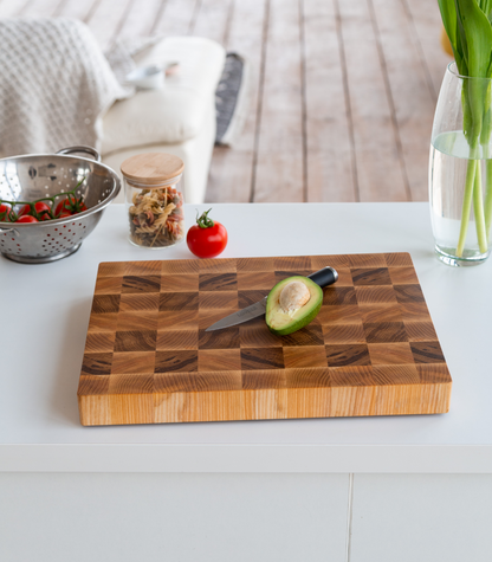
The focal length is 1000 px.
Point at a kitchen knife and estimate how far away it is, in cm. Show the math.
Position in the image: (260, 305)
Opposite edges: (205, 330), (336, 271)
Size in pixels = sqrt((336 - 205)**2 + (330 - 271)**2) = 144 px
Actual size ~ 18.9 cm
Distance = focal length * actual size / size in pixels = 1000 * 18.9 / 144 = 131.2 cm
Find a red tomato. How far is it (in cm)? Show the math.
Position in the image: (207, 237)
Opposite edges: (206, 211), (207, 257)
Size in pixels = sqrt((207 - 206)**2 + (257 - 211)**2) = 46 px
Actual size ~ 6.9 cm
Distance = focal length * actual size / size in pixels = 1000 * 6.9 / 46 = 150.0 cm
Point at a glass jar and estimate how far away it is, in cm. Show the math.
Position in the image: (154, 199)
Opposite edges: (150, 153), (157, 247)
Size in pixels = sqrt((157 - 150)**2 + (247 - 153)**2) = 94 px
Actual size ~ 14.2 cm
Distance = focal length * actual size / size in pixels = 1000 * 14.2 / 94 = 151.1 cm
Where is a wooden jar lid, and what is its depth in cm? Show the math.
Position in the image: (151, 168)
Opposite edges: (121, 169), (183, 166)
Size in pixels = sqrt((183 - 121)**2 + (169 - 166)**2) = 62 px
Actual size ~ 9.4 cm
Distance = focal length * actual size / size in pixels = 1000 * 9.4 / 62 = 151.6 cm
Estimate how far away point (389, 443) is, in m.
1.199
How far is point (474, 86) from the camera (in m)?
1.331
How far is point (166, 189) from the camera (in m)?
1.489
